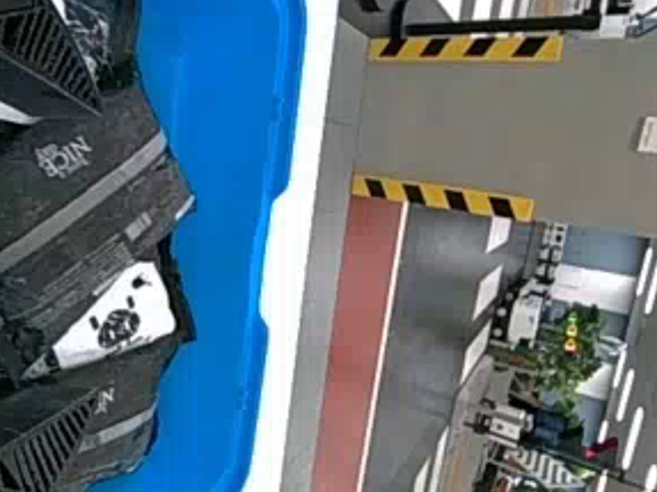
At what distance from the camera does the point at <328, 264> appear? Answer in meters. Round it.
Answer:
Looks like 2.36 meters.
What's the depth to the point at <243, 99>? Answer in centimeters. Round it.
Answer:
Close to 29 centimeters.
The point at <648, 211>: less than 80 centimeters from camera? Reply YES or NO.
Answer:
NO.
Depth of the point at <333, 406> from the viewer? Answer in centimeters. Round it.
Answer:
It's 290 centimeters away.
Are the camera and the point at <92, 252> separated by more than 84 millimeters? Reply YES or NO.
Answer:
YES.
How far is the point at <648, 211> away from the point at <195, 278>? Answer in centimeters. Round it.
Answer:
About 202 centimeters.
